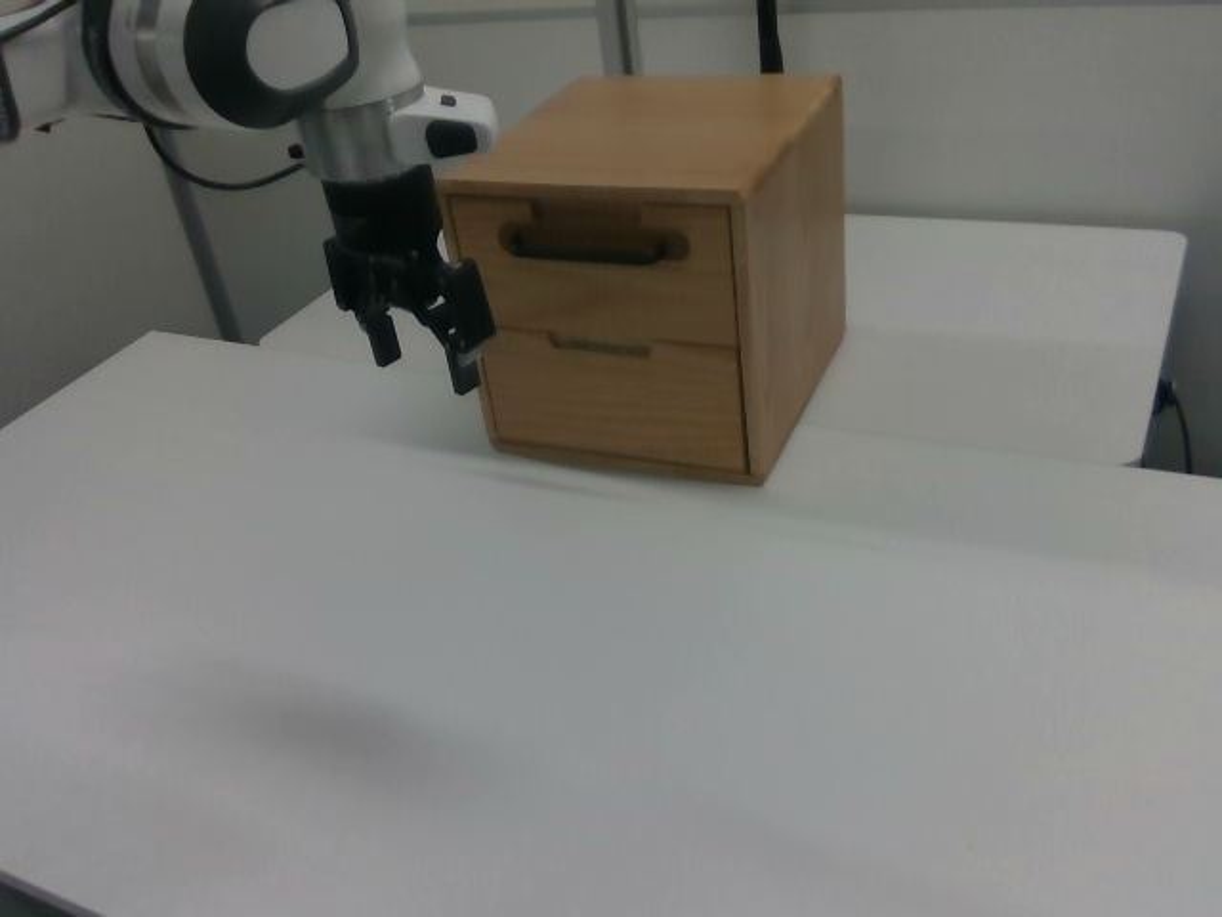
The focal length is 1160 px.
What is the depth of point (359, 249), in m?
0.791
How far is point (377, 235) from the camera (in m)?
0.782
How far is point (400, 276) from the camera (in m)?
0.816
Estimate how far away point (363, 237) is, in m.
0.785
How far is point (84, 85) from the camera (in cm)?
69.4
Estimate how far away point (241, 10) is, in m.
0.631
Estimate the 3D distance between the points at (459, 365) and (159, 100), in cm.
26.5
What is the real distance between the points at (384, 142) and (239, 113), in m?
0.110
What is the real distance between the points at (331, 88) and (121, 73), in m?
0.118
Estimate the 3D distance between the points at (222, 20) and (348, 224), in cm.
17.8
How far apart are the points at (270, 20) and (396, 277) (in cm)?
21.2
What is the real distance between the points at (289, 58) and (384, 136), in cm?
9.7
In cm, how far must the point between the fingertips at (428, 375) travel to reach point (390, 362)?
4.4
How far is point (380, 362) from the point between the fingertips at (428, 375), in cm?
4.5
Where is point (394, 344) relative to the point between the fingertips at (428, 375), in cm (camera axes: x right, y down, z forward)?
-3.1, -2.6, 2.3
